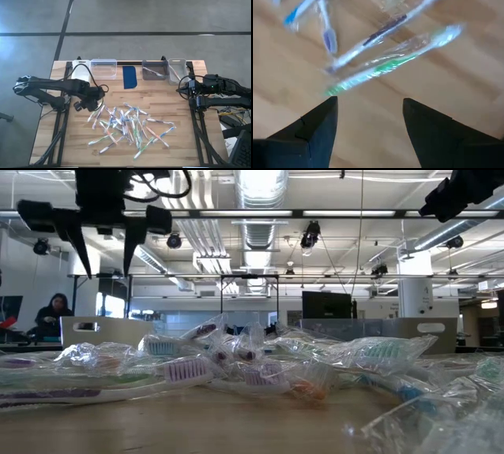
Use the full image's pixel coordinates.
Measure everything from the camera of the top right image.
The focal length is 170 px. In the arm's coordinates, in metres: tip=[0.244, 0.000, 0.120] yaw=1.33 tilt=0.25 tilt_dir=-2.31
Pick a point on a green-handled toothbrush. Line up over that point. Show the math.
Green-handled toothbrush: pixel (393, 64)
Going straight down, the gripper lands at: (383, 68)
Gap right in the image ≈ 0.012 m
Gap up in the image ≈ 0.005 m
Image right, in the arm's axes = (cos(yaw), sin(yaw)) = (cos(1.33), sin(1.33)) = (0.238, 0.971)
Image up, in the arm's axes = (-sin(yaw), cos(yaw)) = (-0.971, 0.238)
Move = gap right × image right + gap up × image up = 0.012 × (0.238, 0.971) + 0.005 × (-0.971, 0.238) = (-0.002, 0.013) m
New position = tip + move = (0.244, 0.000) + (-0.002, 0.013) = (0.242, 0.013) m
Distance to move = √((-0.002)² + 0.013²) = 0.013 m
Already lined up (within 0.02 m)? 0.013 < 0.02, so yes
